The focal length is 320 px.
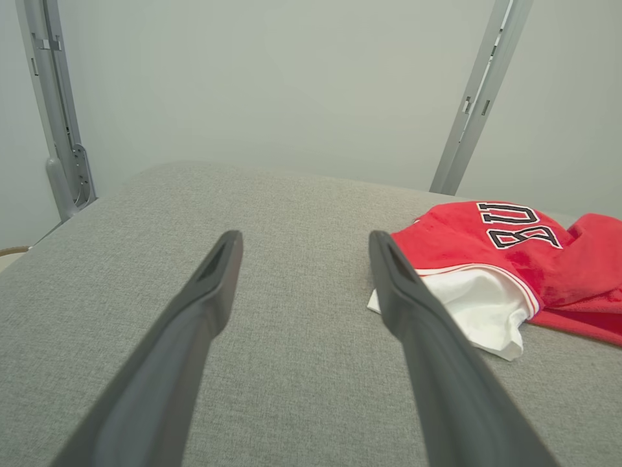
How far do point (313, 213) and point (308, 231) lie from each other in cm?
4.7

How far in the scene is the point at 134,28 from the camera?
67.6cm

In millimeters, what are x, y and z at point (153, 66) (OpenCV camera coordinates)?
(-377, -400, 717)

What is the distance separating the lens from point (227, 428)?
0.196 metres

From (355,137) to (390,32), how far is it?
238 millimetres

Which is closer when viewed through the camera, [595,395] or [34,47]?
[595,395]

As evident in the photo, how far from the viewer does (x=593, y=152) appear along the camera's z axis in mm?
802

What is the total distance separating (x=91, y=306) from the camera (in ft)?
0.800

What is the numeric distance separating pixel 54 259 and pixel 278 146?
60.6 cm

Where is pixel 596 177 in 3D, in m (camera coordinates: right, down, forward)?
(0.747, -0.147, 0.835)

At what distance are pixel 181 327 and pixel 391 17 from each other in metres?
0.798

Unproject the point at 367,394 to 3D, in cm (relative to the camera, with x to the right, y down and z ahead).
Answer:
(3.9, 11.2, 22.4)

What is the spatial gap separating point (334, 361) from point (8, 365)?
226 mm

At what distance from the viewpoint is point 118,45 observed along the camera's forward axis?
694 mm

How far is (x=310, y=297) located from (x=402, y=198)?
278 millimetres

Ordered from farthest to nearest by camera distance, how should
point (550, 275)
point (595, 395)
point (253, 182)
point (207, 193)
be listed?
point (253, 182)
point (207, 193)
point (550, 275)
point (595, 395)

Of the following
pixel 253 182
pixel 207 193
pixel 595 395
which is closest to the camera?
pixel 595 395

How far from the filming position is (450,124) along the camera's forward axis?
0.777m

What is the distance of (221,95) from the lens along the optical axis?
29.59 inches

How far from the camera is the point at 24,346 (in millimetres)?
211

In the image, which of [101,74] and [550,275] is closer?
[550,275]

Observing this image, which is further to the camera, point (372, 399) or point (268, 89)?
point (268, 89)

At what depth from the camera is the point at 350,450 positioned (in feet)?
0.654
